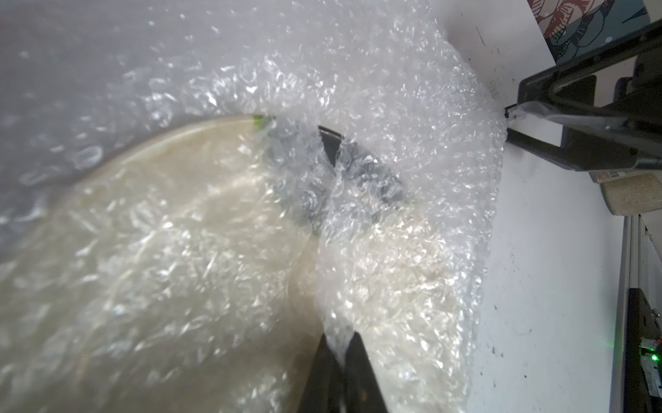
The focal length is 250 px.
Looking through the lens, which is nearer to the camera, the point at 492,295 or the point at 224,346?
the point at 224,346

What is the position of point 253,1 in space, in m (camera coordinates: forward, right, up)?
(0.113, -0.035, 0.087)

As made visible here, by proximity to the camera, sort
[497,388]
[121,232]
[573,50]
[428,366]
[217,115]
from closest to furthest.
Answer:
[121,232] → [217,115] → [428,366] → [497,388] → [573,50]

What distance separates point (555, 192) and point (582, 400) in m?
0.176

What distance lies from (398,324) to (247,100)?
112 mm

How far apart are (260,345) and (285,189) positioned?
5.4 cm

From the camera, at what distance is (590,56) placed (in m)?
0.147

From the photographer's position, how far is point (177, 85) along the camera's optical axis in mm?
89

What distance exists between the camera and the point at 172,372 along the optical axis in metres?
0.075

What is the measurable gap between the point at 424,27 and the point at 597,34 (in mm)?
434

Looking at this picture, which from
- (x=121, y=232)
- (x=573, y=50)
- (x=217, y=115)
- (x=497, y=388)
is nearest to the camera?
(x=121, y=232)

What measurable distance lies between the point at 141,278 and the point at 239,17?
102 millimetres

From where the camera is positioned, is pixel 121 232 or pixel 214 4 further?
pixel 214 4

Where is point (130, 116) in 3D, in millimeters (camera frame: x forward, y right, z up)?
(81, -63, 27)

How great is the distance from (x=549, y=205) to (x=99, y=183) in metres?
0.333

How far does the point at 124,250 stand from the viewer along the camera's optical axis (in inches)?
2.87

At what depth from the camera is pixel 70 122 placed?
7.4 centimetres

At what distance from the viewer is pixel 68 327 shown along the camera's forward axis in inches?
2.58

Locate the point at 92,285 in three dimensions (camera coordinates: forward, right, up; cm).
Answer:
(6.8, -6.2, -1.9)

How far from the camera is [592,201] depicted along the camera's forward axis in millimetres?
318

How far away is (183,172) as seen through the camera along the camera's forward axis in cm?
8.3

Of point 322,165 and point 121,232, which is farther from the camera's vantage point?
point 322,165

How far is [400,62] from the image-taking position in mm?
156
